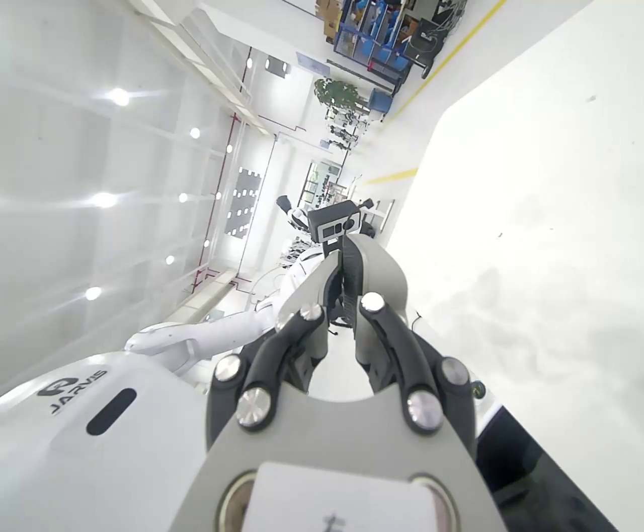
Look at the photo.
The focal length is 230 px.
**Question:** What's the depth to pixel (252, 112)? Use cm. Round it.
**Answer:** 672

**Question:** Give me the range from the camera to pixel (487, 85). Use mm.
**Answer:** 550

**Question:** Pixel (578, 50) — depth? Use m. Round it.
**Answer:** 0.34

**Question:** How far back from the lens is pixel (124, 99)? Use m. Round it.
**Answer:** 4.26

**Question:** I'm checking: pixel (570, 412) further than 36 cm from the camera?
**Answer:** No

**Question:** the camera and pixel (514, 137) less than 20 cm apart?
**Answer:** No

